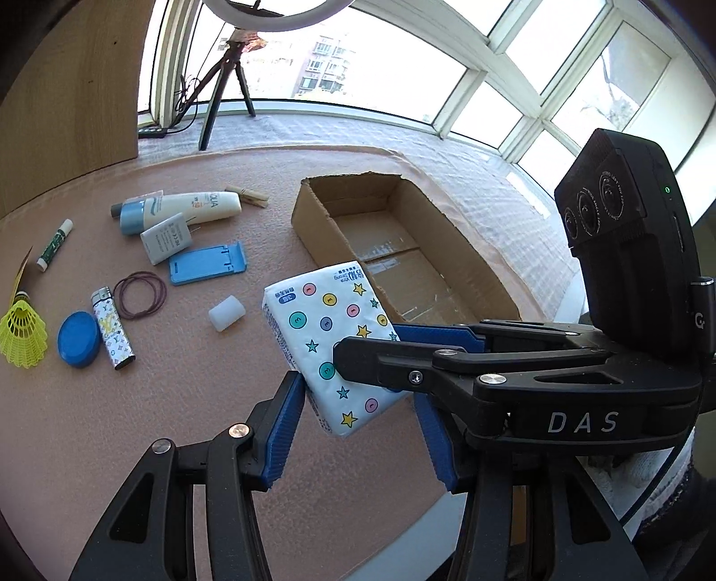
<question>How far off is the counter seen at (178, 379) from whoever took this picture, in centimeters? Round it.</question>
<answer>18 cm</answer>
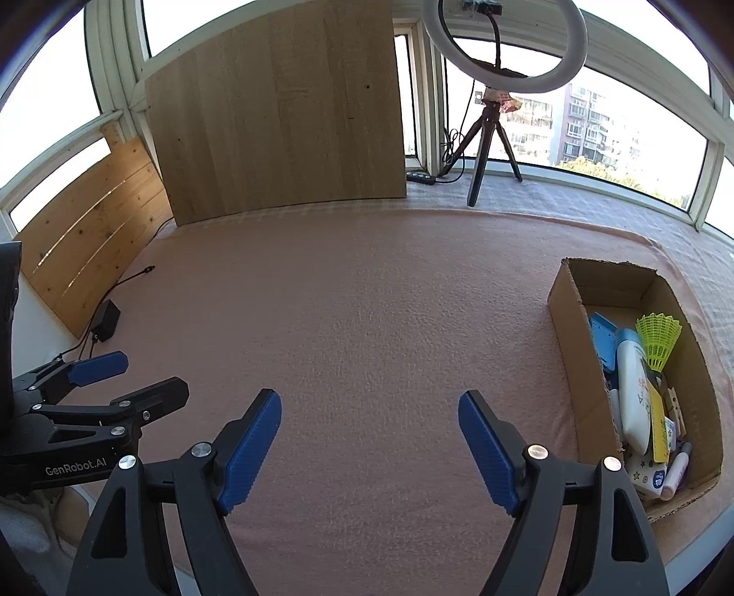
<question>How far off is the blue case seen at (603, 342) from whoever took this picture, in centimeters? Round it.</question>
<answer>21 cm</answer>
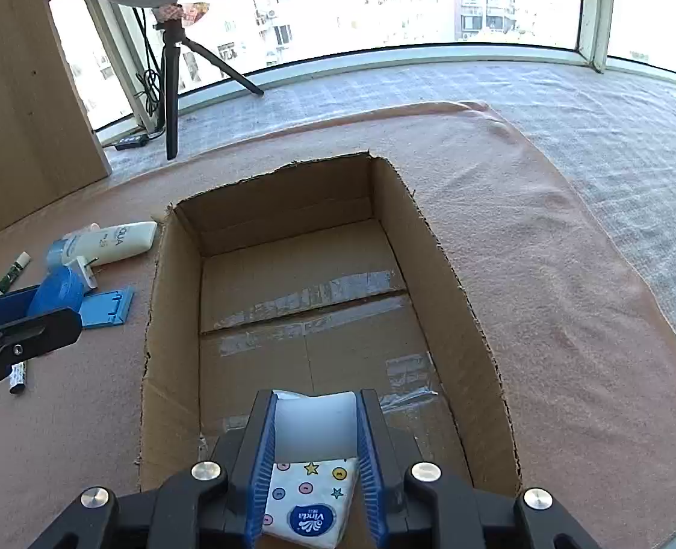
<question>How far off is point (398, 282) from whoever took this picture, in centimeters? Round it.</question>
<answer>27 cm</answer>
